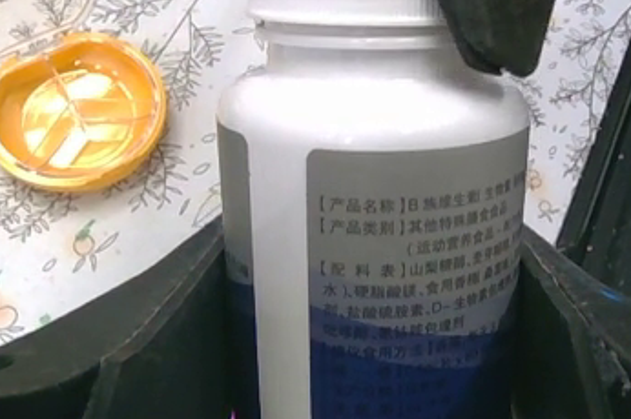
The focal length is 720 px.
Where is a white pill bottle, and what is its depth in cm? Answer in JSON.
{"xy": [372, 155], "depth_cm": 9.4}
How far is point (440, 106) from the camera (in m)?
0.097
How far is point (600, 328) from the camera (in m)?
0.087
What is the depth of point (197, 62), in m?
0.336
